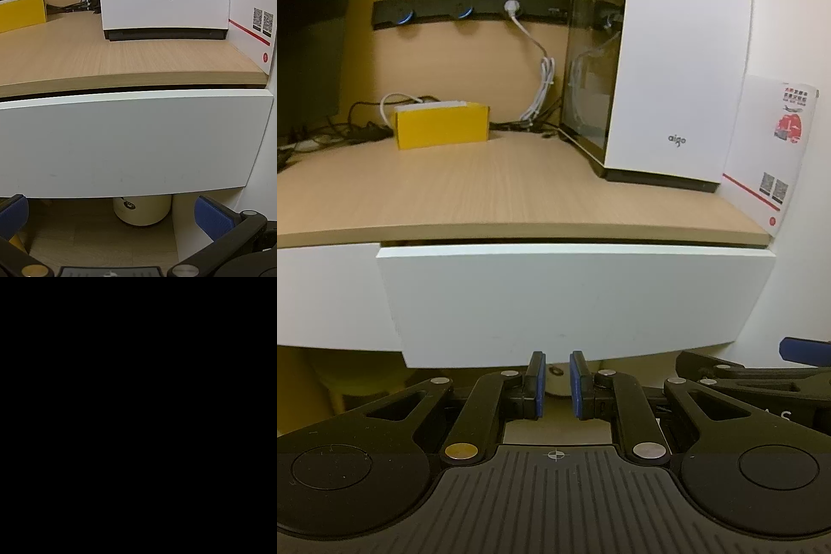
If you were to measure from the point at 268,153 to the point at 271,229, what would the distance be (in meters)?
0.245

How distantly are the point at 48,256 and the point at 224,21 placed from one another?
0.952 metres

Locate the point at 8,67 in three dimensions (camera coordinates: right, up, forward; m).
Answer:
(-0.183, 0.103, 0.320)

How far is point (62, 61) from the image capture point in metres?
0.319

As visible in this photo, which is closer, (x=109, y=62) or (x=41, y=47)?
(x=109, y=62)

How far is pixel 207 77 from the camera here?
28.6 cm

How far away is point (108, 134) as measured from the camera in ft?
1.061

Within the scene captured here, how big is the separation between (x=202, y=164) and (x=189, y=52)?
0.521ft

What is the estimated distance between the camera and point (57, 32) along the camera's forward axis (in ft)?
1.553

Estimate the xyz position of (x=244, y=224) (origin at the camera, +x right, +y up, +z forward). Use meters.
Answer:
(0.038, -0.030, 0.082)

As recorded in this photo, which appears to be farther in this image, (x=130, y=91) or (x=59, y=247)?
(x=59, y=247)

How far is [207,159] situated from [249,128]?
0.247 ft

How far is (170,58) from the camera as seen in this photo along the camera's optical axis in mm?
314

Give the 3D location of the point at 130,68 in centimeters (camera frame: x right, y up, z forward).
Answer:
(-0.8, 8.2, 29.1)

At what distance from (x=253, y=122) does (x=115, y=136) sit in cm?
18.3

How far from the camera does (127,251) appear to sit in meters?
0.910

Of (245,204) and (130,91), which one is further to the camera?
(245,204)

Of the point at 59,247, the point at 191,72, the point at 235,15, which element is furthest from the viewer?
the point at 59,247

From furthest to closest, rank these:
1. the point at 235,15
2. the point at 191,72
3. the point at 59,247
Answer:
the point at 59,247 > the point at 235,15 > the point at 191,72

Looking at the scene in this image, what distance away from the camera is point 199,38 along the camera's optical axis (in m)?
0.394

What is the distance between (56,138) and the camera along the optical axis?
0.323 metres

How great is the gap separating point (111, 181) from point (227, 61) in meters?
0.237

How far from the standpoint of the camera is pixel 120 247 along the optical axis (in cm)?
92.2
